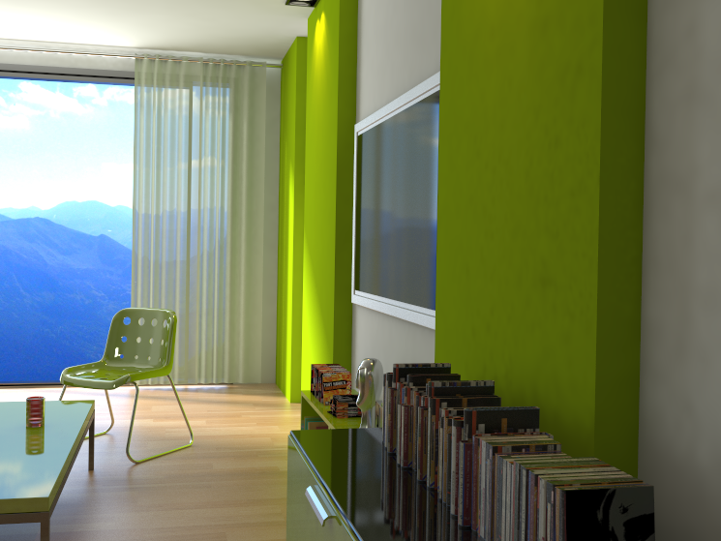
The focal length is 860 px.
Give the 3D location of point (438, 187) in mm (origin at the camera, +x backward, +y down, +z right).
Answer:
(-2838, -276, 260)

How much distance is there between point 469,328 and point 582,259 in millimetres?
730

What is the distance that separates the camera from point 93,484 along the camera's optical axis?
13.3 ft

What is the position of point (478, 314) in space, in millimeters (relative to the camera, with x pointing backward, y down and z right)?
(-2462, 125, 339)

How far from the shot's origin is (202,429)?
529 cm

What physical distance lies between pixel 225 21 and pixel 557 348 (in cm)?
445

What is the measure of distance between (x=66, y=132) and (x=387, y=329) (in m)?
9.96

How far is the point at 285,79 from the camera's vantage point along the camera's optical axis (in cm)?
668

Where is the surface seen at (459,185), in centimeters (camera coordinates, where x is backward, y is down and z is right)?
(-264, -26, 30)

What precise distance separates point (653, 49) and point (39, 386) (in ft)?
19.5

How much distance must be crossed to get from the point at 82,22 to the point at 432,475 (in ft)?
16.1

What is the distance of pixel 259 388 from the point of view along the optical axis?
680cm

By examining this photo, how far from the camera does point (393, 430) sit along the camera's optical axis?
2320mm

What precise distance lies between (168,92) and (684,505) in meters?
5.76

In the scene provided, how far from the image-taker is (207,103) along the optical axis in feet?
22.2

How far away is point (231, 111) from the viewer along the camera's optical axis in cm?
679

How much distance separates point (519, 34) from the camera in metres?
2.19

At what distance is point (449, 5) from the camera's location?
2749 millimetres

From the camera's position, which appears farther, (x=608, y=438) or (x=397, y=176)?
(x=397, y=176)

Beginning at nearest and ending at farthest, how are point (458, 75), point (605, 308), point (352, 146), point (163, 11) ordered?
1. point (605, 308)
2. point (458, 75)
3. point (352, 146)
4. point (163, 11)

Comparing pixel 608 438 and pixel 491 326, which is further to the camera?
pixel 491 326

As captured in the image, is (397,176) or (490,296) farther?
(397,176)

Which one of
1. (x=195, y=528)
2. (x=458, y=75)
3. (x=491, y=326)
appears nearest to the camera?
(x=491, y=326)
